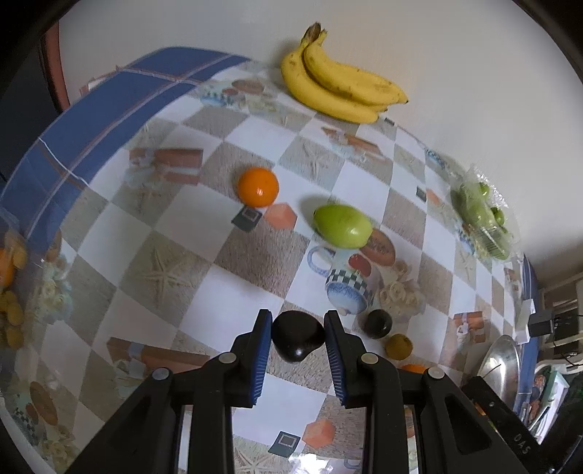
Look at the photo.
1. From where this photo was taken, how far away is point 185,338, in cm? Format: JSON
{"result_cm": 15.2}
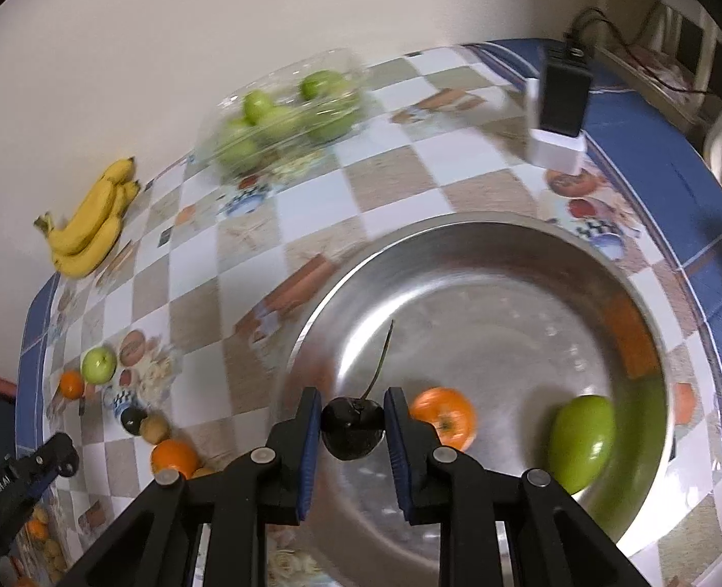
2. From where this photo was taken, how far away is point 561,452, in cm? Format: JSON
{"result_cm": 12.0}
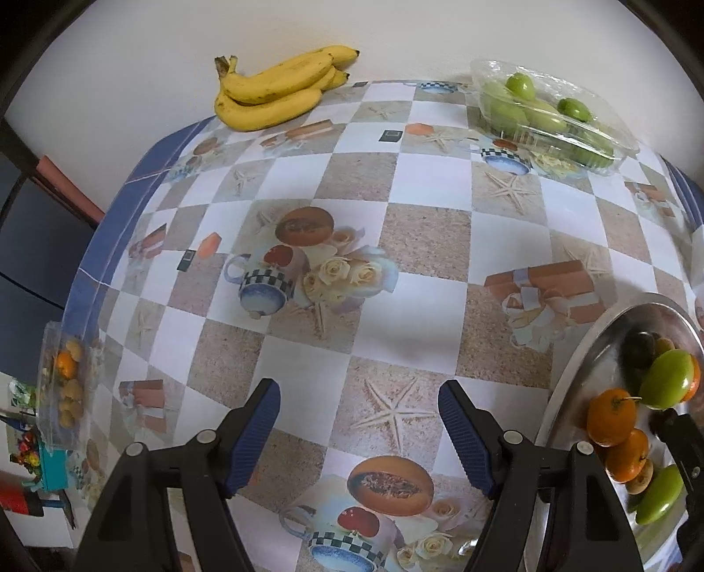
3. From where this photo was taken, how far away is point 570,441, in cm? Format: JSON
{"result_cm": 12.0}
